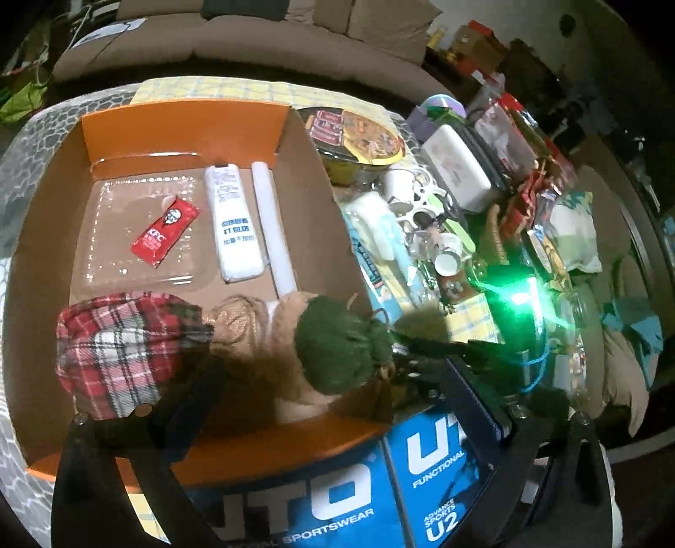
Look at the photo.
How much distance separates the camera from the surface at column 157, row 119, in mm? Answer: 173 millimetres
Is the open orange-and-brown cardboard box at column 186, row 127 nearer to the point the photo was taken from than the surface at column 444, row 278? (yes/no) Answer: yes
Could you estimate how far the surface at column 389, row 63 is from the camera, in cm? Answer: 85.7 centimetres
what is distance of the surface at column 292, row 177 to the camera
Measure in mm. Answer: 240 millimetres
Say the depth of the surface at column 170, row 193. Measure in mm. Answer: 227 millimetres
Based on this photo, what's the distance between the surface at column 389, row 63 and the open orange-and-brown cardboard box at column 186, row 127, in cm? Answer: 113.8 centimetres
